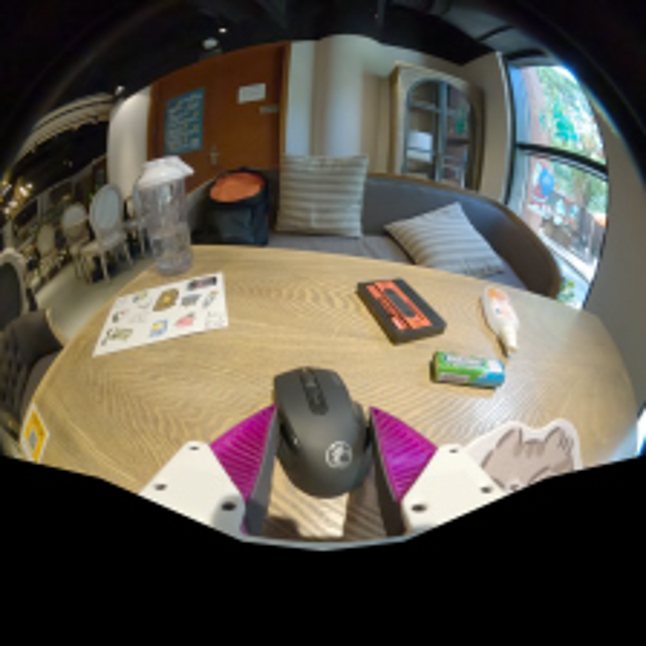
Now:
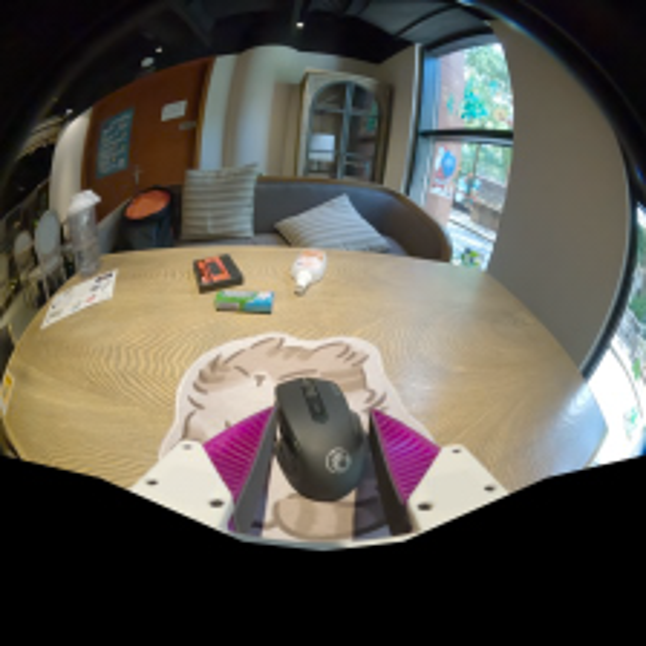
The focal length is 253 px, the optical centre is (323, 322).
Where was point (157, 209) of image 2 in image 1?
[250, 193]
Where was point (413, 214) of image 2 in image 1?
[524, 235]
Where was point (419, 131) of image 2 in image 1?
[516, 142]
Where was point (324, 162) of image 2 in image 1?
[422, 162]
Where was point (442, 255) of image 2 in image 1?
[553, 284]
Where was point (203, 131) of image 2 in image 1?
[288, 116]
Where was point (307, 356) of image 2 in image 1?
[539, 450]
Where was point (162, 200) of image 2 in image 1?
[255, 184]
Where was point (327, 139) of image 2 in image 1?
[424, 138]
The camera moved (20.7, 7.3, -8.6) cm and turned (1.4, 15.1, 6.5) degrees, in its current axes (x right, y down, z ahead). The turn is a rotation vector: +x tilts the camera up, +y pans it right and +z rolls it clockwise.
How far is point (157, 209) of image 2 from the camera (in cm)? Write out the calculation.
In image 1: (250, 193)
Lens distortion: too large to triangulate
Depth ≈ 102.9 cm
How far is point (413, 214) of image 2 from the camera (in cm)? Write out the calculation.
In image 1: (524, 235)
Lens distortion: too large to triangulate
Depth ≈ 122.0 cm
